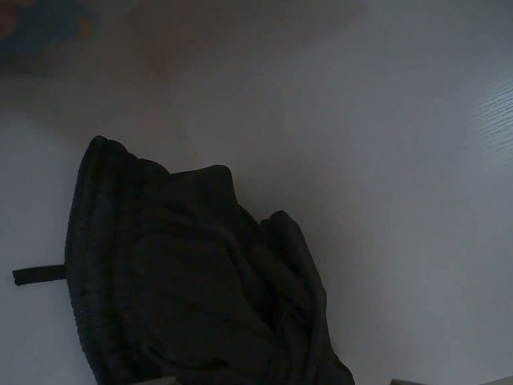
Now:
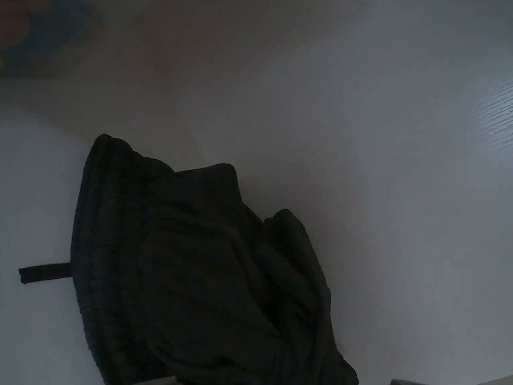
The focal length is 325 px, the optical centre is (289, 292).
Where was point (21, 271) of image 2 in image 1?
[16, 273]
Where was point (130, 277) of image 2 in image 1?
[123, 279]
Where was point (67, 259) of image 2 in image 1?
[61, 261]
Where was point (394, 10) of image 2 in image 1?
[390, 11]
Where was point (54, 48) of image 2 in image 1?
[49, 50]
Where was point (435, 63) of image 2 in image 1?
[431, 64]
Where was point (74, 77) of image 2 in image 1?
[70, 79]
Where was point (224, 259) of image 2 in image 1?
[219, 261]
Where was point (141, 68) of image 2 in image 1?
[137, 69]
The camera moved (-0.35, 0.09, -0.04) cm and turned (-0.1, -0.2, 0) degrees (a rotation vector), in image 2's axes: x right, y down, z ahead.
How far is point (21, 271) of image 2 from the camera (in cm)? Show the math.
In image 1: (16, 273)
Lens distortion: too large to triangulate
Estimated depth: about 17.2 cm
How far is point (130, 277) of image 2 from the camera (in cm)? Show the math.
In image 1: (123, 279)
Lens distortion: small
Without the rotation = (123, 279) rotated by (0.1, 0.2, 0) degrees = (124, 278)
Parallax in x = 124 - 130 = -6 px, too small to triangulate
Estimated depth: about 21.1 cm
